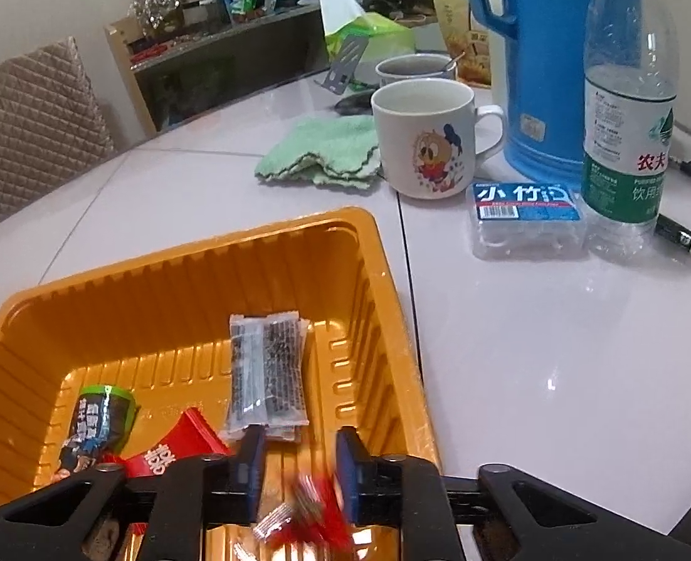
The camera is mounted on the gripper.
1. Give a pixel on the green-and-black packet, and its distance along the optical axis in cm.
(97, 424), 24.6 centimetres
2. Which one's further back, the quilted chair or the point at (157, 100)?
Checking the quilted chair against the point at (157, 100), the farther from the camera turns out to be the point at (157, 100).
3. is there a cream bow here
No.
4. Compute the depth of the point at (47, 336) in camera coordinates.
In this image, the depth of the point at (47, 336) is roughly 29.3 centimetres.
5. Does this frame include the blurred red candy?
Yes.
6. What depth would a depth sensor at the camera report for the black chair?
I can't tell, because I don't see any black chair.
